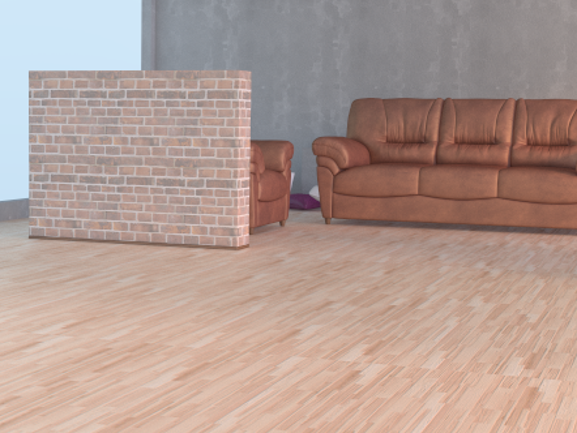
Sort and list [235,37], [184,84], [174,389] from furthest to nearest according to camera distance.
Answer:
[235,37]
[184,84]
[174,389]

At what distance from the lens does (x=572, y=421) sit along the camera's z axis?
9.90ft

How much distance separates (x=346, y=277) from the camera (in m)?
5.74

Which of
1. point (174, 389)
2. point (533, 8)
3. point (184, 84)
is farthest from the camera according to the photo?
point (533, 8)

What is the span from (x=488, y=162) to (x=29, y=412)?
6.33 metres

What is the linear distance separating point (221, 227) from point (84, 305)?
224cm

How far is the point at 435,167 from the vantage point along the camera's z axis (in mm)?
8419

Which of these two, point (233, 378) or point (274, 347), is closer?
point (233, 378)

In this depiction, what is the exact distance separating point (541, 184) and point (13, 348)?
202 inches

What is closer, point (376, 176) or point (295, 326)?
point (295, 326)

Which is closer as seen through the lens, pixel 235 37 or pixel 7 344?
pixel 7 344

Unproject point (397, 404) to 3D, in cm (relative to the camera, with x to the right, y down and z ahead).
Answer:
(29, 51, 315)

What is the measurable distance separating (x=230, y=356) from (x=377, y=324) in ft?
2.81

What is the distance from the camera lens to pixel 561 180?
26.6 ft

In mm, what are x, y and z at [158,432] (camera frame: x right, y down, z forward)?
(-318, 528, 2810)

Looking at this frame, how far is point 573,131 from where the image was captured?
344 inches

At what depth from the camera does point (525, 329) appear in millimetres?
4372

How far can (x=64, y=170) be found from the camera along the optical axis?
7160 millimetres

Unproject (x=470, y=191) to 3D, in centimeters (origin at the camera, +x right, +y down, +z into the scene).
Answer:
(129, -18, 829)

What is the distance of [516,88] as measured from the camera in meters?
9.88

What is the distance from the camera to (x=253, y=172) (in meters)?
7.69

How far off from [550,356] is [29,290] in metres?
2.36

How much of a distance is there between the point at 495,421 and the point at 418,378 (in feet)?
1.66
